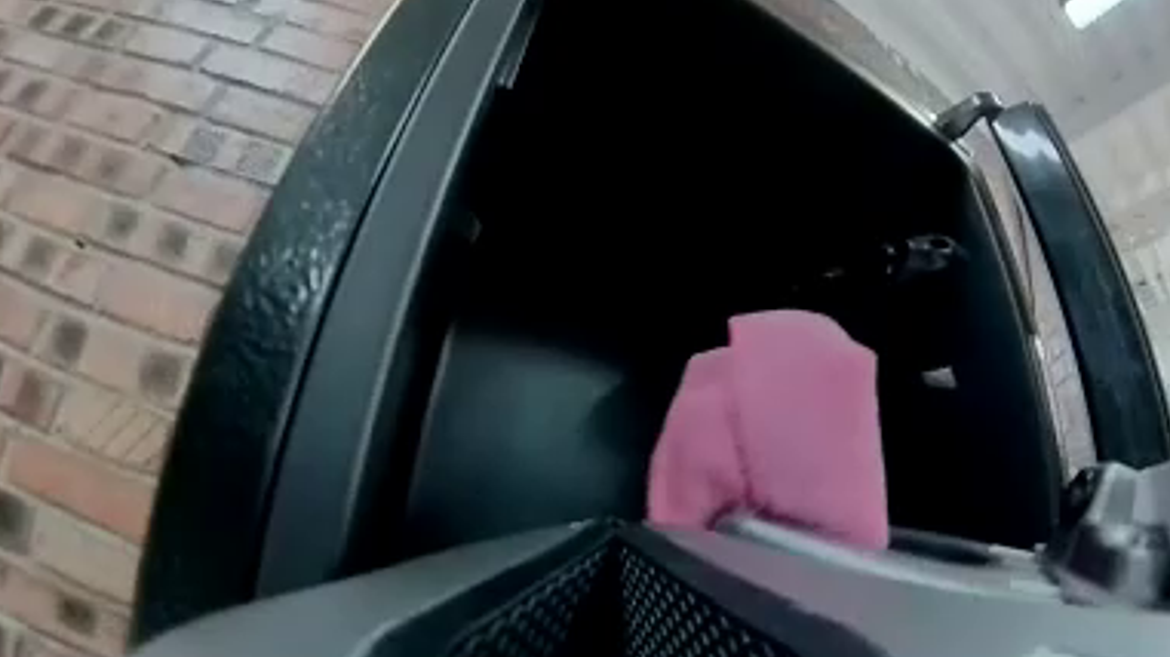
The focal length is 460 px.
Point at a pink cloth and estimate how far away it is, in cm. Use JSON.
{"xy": [772, 434], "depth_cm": 13.5}
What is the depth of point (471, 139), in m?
0.11
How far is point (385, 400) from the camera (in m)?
0.08
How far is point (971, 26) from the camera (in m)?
1.78
